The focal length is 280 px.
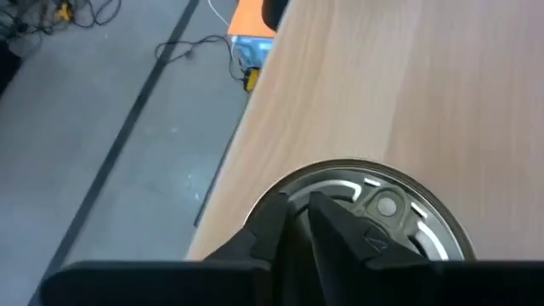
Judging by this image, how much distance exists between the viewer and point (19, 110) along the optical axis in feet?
5.521

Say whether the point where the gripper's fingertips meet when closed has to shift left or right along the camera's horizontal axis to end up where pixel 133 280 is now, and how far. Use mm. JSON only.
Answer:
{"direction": "left", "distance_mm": 28}

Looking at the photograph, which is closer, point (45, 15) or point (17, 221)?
point (17, 221)

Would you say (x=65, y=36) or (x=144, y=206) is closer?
(x=144, y=206)

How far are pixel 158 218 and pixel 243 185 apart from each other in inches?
48.14

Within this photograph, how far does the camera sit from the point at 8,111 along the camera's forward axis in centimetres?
169.9

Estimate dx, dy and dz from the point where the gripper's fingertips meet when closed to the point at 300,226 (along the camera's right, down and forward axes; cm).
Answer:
(0.0, 0.8, -0.4)

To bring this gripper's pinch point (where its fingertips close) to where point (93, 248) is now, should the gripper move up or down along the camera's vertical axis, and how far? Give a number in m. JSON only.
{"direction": "down", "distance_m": 0.418}

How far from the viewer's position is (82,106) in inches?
62.13

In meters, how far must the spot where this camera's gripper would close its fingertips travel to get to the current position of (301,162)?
0.052

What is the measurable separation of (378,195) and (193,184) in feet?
4.005

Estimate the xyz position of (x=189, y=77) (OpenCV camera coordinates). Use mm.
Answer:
(-455, -416, 1464)

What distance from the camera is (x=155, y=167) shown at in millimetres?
1336

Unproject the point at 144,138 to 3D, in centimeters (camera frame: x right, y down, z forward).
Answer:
(-67.0, -9.1, 140.8)

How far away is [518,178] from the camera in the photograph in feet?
0.435

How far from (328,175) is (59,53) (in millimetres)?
2273

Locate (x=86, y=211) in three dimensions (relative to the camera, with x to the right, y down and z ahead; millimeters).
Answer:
(-937, 276, 1357)

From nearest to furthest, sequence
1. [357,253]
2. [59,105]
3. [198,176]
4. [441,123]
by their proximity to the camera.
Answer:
[357,253]
[441,123]
[198,176]
[59,105]

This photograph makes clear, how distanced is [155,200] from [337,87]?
128.1 centimetres

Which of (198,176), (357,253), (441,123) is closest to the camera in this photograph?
(357,253)

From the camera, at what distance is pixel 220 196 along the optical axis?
0.164m

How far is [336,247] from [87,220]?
5.236 ft

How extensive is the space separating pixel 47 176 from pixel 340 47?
6.021ft

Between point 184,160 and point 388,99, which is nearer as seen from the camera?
point 388,99

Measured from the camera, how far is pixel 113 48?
167.1 cm

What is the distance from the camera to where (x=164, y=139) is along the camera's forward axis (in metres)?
1.376

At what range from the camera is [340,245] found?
0.071 meters
